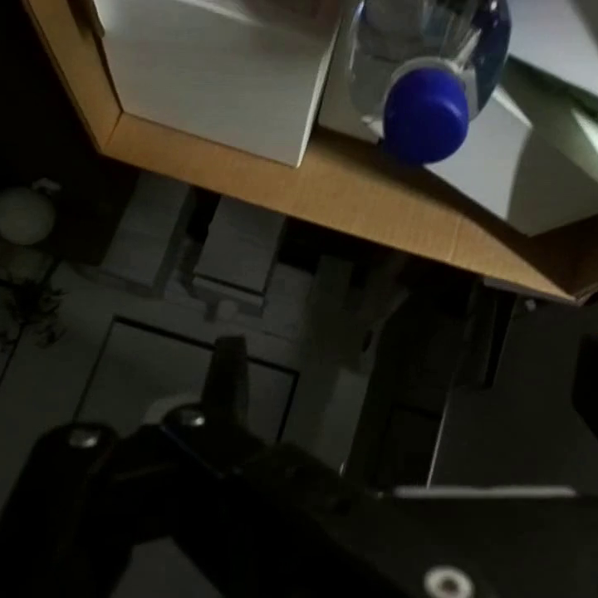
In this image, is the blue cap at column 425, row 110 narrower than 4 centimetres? yes
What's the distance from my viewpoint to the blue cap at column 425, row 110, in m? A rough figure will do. That's 0.21 metres.
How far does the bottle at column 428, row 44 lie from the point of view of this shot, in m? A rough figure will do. About 0.24 metres.
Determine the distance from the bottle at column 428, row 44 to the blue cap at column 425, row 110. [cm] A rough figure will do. It comes to 4 centimetres.
